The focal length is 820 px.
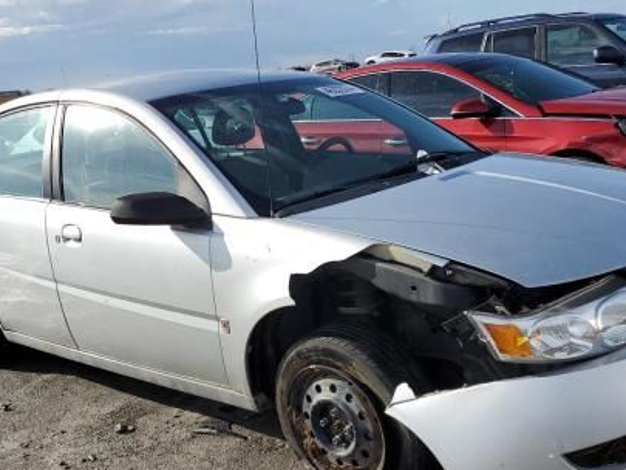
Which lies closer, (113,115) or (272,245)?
(272,245)

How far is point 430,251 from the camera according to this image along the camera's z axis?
110 inches

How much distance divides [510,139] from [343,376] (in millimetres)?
3935

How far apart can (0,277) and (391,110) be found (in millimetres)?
2351

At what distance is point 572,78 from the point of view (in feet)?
23.6

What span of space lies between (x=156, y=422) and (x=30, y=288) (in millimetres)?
995

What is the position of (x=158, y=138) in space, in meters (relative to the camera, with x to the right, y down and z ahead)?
(-0.69, -0.43, 3.68)

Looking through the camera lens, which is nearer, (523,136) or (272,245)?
(272,245)

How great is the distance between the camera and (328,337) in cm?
302

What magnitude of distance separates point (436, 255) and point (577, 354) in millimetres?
560

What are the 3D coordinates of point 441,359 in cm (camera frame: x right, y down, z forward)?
(47, 45, 294)

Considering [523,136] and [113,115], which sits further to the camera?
[523,136]

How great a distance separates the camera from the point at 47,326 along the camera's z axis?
440 centimetres

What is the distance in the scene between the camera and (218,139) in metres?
3.71

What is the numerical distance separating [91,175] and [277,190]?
1.09m

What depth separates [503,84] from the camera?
6.77 m

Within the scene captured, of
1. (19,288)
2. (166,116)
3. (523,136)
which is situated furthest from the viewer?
(523,136)

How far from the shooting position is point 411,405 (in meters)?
2.70

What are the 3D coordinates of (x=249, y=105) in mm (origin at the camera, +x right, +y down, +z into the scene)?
(-303, -616, 3965)

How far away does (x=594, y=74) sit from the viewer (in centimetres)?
976

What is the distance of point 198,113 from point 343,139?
2.28 ft

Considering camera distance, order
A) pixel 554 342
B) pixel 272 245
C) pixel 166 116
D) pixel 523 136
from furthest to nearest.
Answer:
pixel 523 136
pixel 166 116
pixel 272 245
pixel 554 342

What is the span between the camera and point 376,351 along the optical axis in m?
2.89
